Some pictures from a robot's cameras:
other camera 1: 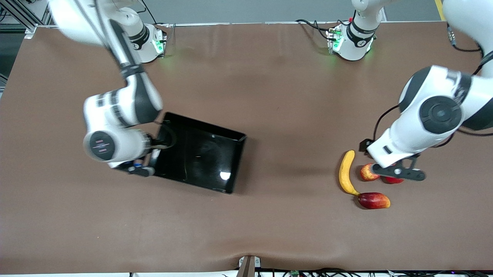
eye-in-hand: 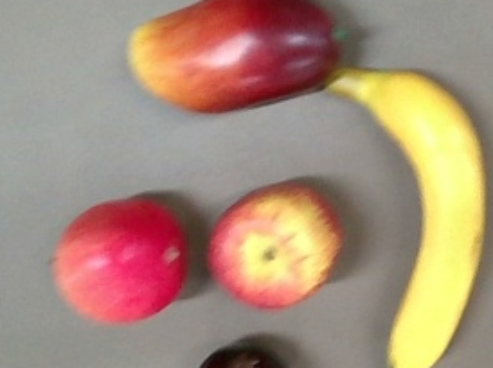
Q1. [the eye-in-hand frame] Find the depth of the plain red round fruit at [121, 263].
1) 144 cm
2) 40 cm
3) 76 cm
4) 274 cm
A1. 2

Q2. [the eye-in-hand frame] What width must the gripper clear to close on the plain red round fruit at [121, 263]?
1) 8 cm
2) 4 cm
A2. 1

